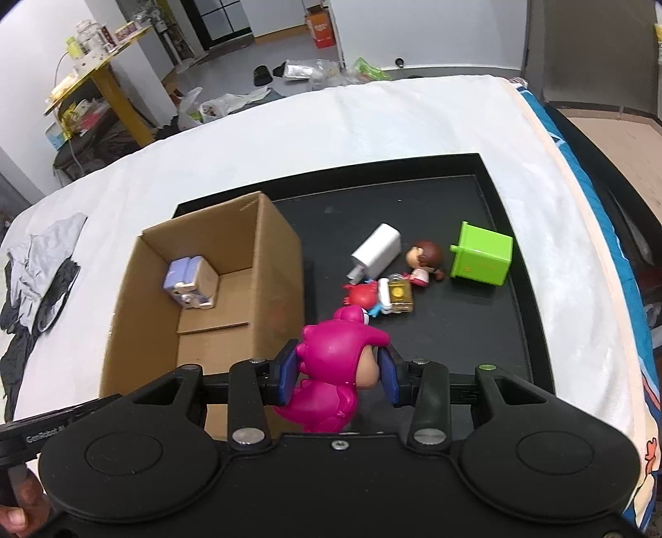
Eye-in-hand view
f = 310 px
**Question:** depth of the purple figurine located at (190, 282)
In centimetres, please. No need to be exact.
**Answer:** about 28 cm

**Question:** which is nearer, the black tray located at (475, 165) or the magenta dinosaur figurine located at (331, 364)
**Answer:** the magenta dinosaur figurine

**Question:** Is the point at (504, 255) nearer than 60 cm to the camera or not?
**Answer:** yep

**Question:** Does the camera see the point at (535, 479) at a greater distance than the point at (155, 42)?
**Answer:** nope

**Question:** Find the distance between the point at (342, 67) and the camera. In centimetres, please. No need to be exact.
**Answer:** about 124 cm

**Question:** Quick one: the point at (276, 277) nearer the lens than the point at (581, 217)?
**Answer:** yep

